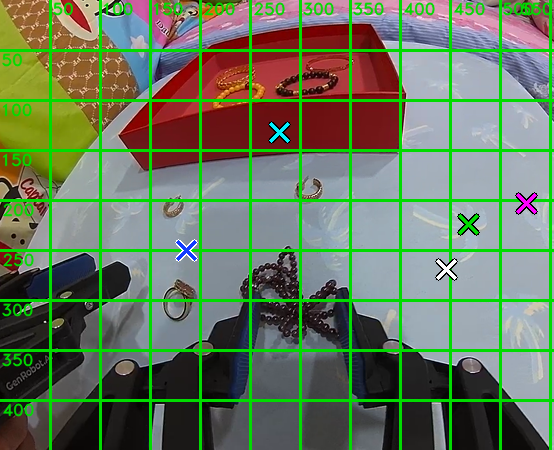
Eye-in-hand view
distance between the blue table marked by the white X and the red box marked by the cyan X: 6 inches
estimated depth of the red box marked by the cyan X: 7 inches
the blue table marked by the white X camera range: 5 inches
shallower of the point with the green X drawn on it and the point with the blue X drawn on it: the point with the green X drawn on it
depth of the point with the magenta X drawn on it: 5 inches
